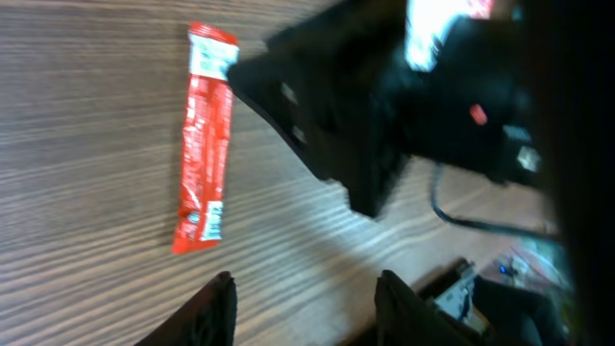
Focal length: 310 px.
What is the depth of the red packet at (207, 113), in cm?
21.5
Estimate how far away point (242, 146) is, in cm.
23.5
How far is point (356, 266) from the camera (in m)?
0.347
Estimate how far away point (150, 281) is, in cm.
21.6
